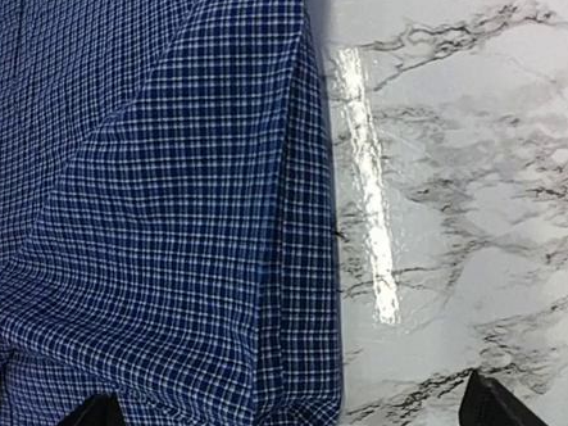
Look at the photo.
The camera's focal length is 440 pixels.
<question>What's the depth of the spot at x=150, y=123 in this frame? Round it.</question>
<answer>Relative to the camera, the spot at x=150, y=123 sits at a depth of 19 centimeters.</answer>
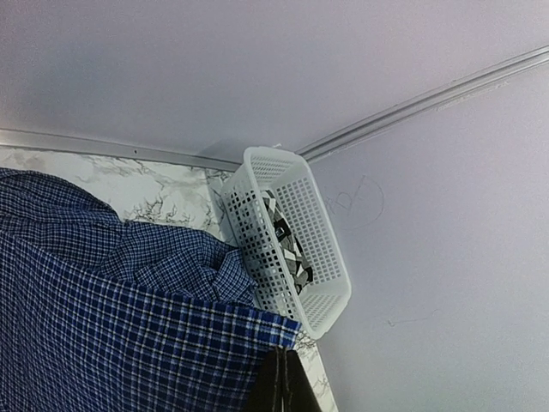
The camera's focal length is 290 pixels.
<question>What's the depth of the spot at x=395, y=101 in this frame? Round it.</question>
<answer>Relative to the camera, the spot at x=395, y=101 sits at a depth of 56 centimeters.</answer>
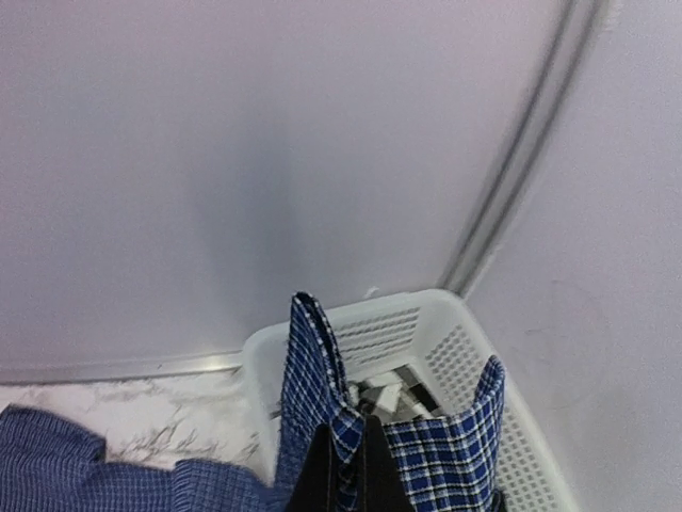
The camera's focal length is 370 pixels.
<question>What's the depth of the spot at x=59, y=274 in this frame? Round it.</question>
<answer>Relative to the camera, the spot at x=59, y=274 sits at a depth of 29 centimeters.</answer>
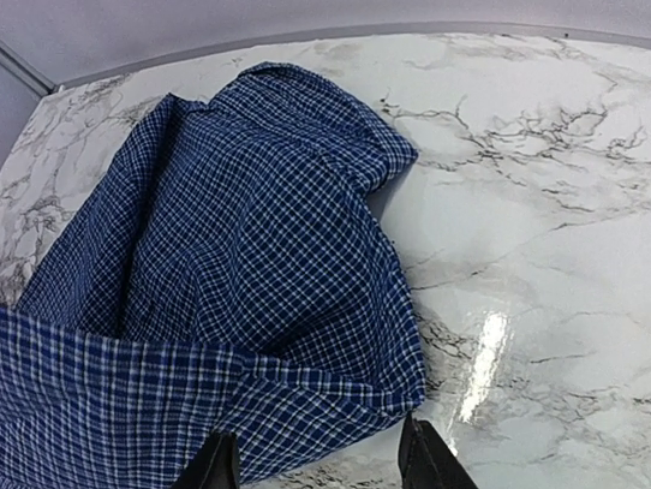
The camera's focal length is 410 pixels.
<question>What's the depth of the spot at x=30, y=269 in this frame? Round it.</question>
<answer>Relative to the camera, the spot at x=30, y=269 sits at a depth of 36 centimeters.</answer>
